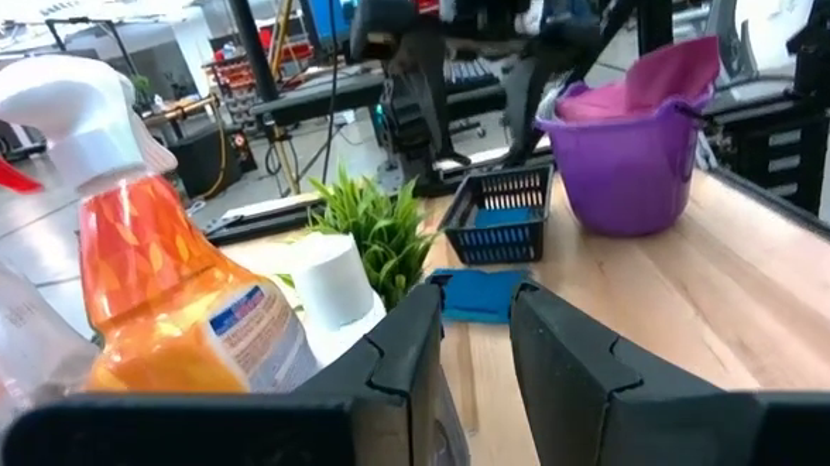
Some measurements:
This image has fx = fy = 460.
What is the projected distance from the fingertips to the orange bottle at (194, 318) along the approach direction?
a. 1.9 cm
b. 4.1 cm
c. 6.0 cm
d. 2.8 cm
c. 6.0 cm
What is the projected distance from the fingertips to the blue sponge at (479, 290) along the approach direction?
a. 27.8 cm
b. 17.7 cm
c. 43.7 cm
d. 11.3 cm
a. 27.8 cm
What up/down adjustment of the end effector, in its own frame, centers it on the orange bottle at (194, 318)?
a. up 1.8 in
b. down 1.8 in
b. down 1.8 in
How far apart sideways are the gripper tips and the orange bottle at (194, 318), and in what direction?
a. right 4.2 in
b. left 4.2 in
b. left 4.2 in
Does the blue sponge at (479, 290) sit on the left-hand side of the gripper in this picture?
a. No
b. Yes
a. No
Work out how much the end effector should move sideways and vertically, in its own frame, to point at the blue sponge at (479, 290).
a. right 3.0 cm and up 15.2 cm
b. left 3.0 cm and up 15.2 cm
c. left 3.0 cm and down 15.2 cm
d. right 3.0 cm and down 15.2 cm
d. right 3.0 cm and down 15.2 cm
